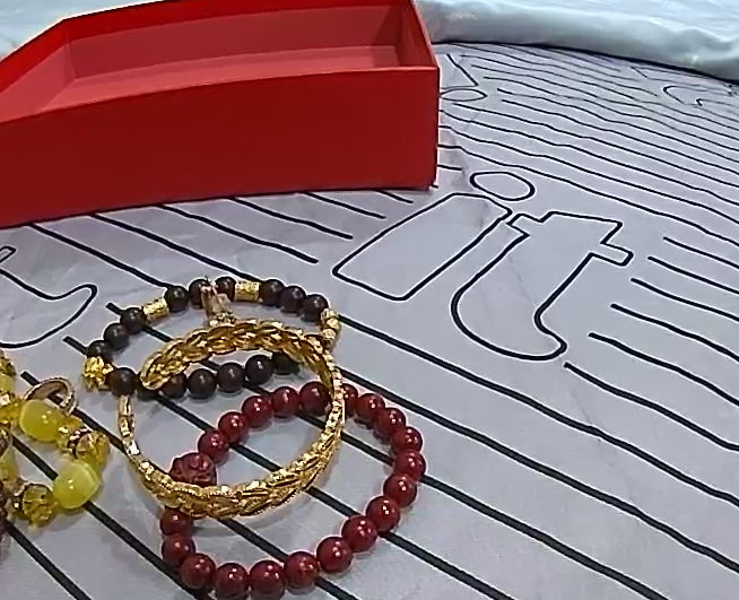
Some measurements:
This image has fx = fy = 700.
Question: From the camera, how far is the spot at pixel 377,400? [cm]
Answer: About 17.8 centimeters from the camera.

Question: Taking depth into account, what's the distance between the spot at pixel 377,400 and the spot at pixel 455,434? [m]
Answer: Just about 0.022 meters.

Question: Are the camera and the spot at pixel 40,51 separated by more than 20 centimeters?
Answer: yep

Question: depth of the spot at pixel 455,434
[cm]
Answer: It's 17.3 centimeters away.

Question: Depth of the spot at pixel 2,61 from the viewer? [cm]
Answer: Close to 36.3 centimeters.

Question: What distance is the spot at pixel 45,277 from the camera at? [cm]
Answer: Maybe 24.4 centimeters.

